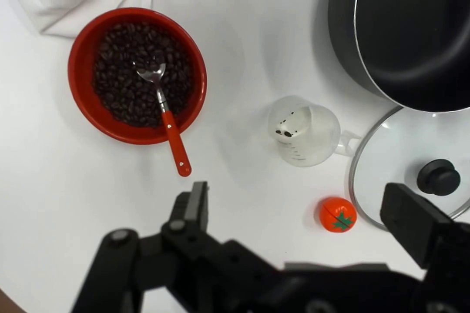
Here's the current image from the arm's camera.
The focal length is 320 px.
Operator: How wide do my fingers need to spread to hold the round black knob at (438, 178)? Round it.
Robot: 6 cm.
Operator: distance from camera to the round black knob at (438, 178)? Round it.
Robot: 49 cm.
